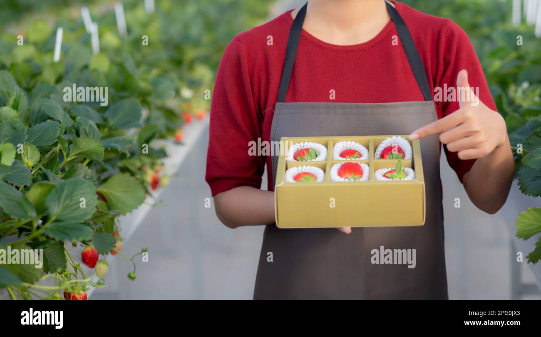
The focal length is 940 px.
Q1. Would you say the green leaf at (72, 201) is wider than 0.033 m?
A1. Yep.

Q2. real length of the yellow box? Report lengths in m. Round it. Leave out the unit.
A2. 0.2

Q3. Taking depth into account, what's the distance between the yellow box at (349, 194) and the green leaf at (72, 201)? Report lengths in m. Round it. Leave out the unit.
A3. 0.4

